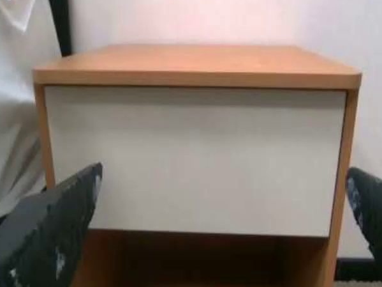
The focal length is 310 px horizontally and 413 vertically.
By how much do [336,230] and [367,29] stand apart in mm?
396

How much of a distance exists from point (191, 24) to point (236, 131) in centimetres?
34.4

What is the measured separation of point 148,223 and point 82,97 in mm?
144

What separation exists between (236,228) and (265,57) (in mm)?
195

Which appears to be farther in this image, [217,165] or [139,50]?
[139,50]

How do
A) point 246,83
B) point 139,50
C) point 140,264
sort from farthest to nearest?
1. point 140,264
2. point 139,50
3. point 246,83

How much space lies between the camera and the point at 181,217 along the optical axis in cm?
40.4

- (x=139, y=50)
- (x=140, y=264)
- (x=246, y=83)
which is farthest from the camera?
(x=140, y=264)

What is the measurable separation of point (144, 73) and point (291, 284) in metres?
0.434

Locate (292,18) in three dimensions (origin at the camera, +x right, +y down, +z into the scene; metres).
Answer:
(0.209, -0.193, 0.643)

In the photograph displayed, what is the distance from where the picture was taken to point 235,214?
1.302ft

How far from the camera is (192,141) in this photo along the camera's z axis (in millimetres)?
379

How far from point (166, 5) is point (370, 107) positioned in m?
0.469

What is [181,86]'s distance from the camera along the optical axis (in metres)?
0.361

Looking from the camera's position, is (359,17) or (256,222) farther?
(359,17)

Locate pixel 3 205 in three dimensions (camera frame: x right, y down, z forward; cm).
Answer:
(-23.9, 5.9, 39.3)

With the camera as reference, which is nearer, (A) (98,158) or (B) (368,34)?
(A) (98,158)

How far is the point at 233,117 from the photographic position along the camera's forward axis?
0.369 metres

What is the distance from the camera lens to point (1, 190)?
0.394 meters

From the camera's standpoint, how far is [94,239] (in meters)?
0.538

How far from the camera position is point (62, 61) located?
0.417 metres

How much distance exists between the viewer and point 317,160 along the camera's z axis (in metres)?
0.373

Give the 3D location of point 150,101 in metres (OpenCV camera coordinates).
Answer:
(-0.048, -0.037, 0.370)
